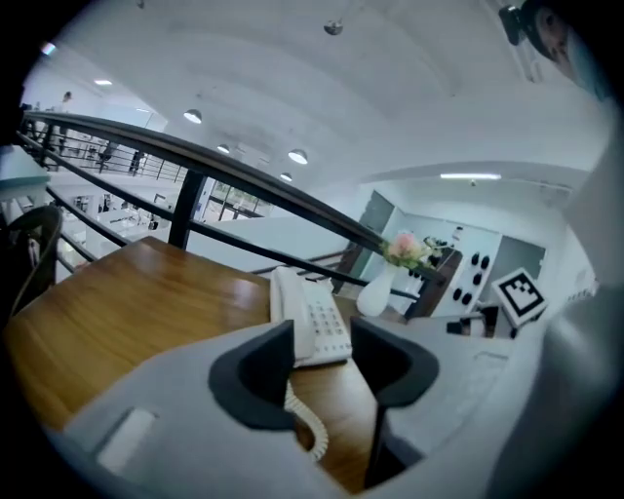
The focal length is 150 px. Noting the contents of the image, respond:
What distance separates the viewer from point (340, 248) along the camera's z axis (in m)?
2.628

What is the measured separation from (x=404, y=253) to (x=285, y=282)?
374 mm

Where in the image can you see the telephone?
[310,317]

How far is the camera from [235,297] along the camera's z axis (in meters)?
0.325

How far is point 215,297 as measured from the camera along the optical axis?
0.943 ft

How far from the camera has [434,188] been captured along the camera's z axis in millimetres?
3074

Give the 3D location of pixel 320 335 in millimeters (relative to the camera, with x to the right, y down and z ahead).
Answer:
(8, 171, 264)

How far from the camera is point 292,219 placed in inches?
83.73

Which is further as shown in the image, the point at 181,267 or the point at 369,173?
the point at 369,173

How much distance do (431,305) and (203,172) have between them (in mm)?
1842

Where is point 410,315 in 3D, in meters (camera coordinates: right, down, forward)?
(0.803, 0.567, 1.059)

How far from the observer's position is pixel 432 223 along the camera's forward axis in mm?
3216

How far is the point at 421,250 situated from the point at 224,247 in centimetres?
218.9

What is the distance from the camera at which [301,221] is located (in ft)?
7.236

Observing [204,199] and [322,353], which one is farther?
[204,199]

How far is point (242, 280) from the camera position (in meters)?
0.410

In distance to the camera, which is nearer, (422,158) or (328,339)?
(328,339)

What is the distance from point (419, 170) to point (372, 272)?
2.992m
